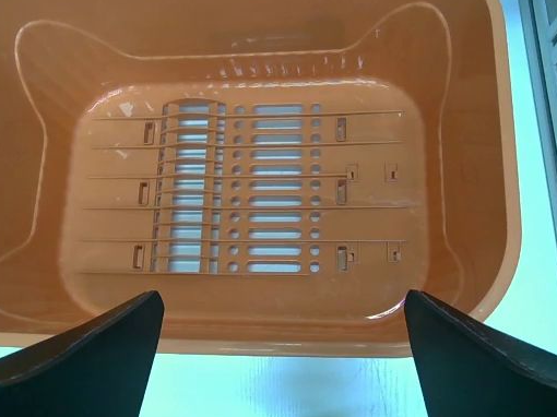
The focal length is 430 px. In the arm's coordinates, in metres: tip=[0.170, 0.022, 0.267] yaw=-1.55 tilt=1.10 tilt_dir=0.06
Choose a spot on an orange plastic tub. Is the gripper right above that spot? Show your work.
Orange plastic tub: at (280, 159)
Going straight down, the gripper lands at: (305, 328)
Offset right in the picture: about -0.023 m
Offset up in the picture: about 0.164 m
Picture right, in the arm's axes = (cos(yaw), sin(yaw)) = (cos(-1.55), sin(-1.55)) = (0.021, -1.000)
Picture up, in the arm's axes = (-sin(yaw), cos(yaw)) = (1.000, 0.021)
Move = offset right * picture right + offset up * picture up = -0.023 * (0.021, -1.000) + 0.164 * (1.000, 0.021) = (0.164, 0.026) m
New position = tip + move = (0.170, 0.022) + (0.164, 0.026) = (0.334, 0.048) m
Length of the move = sqrt(0.164^2 + 0.026^2) = 0.166 m
Lined up (within 0.02 m)? 0.166 >= 0.02, so no
